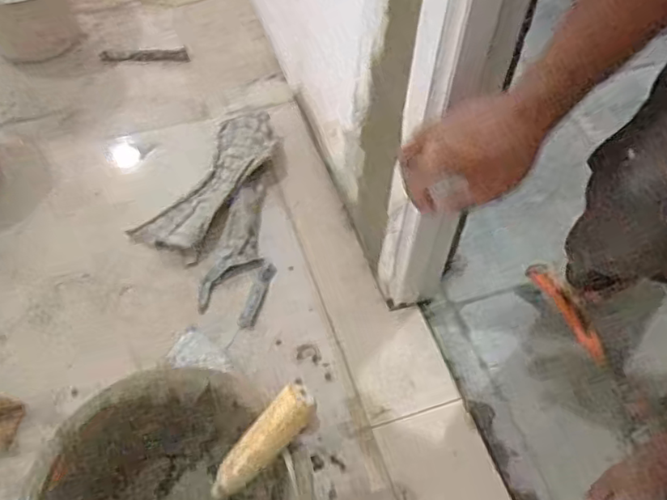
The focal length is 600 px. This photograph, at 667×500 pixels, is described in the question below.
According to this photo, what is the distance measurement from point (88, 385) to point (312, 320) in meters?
0.294

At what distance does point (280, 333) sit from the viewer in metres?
0.801

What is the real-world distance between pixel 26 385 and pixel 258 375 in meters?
0.284

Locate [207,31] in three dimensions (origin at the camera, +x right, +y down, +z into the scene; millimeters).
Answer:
(-244, -424, 1165)

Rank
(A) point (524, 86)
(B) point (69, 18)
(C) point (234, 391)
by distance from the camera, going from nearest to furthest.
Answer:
(A) point (524, 86) → (C) point (234, 391) → (B) point (69, 18)

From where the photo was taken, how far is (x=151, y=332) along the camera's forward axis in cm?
79.1

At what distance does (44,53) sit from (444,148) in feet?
3.000

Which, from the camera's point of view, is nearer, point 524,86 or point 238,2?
point 524,86

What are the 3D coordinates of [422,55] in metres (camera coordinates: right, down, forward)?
(0.081, -0.176, 0.545)

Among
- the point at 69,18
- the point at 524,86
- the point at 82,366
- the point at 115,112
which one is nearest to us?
the point at 524,86

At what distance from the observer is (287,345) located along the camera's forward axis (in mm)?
791

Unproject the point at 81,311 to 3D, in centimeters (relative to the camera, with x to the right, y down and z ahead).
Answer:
(-33.3, 8.2, 79.5)

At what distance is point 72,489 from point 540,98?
1.694ft

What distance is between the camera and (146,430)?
57.6 cm

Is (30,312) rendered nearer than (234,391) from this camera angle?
No

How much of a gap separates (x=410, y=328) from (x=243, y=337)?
0.746 feet

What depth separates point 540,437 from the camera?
0.761 meters

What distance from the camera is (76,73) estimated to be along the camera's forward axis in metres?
1.123

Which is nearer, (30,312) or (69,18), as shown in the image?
(30,312)

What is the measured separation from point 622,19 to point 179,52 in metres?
0.881

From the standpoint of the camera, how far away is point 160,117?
3.410 ft

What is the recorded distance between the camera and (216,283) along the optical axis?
83.1 cm

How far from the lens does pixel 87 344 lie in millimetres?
776
